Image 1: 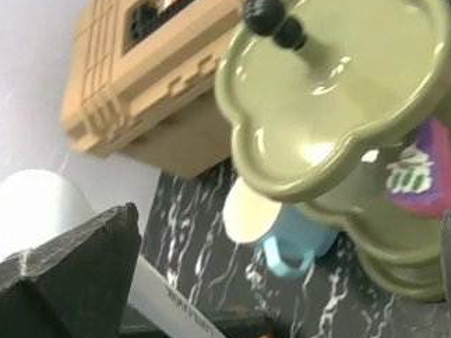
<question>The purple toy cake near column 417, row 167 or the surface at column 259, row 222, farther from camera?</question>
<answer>The surface at column 259, row 222.</answer>
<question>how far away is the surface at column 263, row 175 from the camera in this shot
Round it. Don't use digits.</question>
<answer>Forty-one centimetres.</answer>
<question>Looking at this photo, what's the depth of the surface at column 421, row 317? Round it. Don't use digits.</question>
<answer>Fifty-six centimetres.</answer>
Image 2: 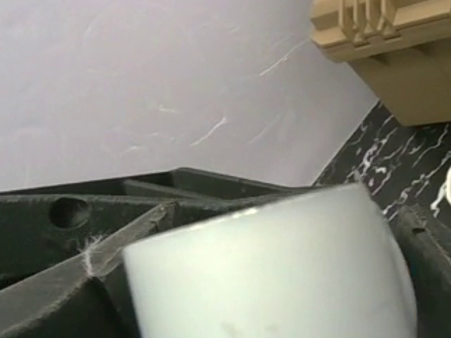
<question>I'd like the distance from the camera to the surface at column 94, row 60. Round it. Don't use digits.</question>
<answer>Seventy-two centimetres.</answer>
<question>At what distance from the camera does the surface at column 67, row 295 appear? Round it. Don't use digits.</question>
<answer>Nine centimetres.</answer>
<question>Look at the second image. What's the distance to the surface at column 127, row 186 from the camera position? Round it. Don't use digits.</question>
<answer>Twenty centimetres.</answer>
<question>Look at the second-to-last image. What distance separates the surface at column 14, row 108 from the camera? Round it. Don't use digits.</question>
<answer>Ninety centimetres.</answer>
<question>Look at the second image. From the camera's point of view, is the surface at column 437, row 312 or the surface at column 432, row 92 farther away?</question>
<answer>The surface at column 432, row 92.</answer>
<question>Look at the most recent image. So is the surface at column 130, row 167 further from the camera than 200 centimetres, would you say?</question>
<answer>No.</answer>
